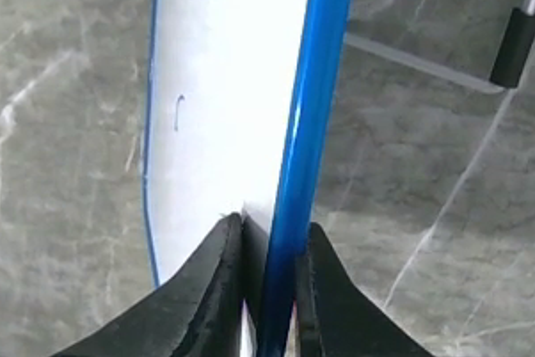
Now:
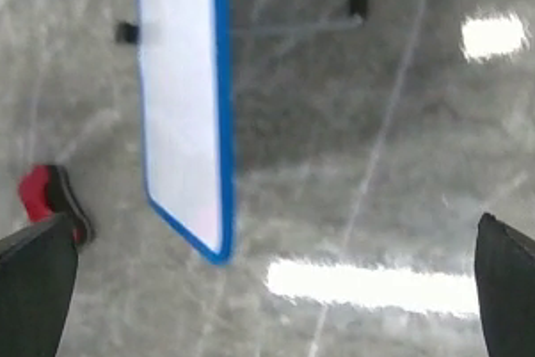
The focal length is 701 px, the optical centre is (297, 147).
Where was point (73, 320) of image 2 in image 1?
[46, 283]
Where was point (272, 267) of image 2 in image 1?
hidden
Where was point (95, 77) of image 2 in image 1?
[55, 2]
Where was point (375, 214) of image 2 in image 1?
[438, 276]
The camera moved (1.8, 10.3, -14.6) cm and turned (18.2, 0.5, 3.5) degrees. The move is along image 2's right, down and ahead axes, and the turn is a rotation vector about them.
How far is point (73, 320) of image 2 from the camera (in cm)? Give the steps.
In image 1: (46, 283)
Lens distortion: small
Corrected for the turn = (46, 283) rotated by (-18.2, -0.5, -3.5) degrees = (24, 558)
Shift in y = 558 - 320 = 238 px
Pixels from centre = 558 - 147 = 411 px
Depth = (focal length * move down - pixels from centre * move ahead) / shift = (701 * 10.3 - 411 * (-14.6)) / 238 = (7220.3 - (-6000.6)) / 238 = 13220.9 / 238 = 55.5 cm
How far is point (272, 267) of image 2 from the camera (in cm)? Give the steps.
In image 1: hidden, so can't triangulate
Depth: about 45.5 cm
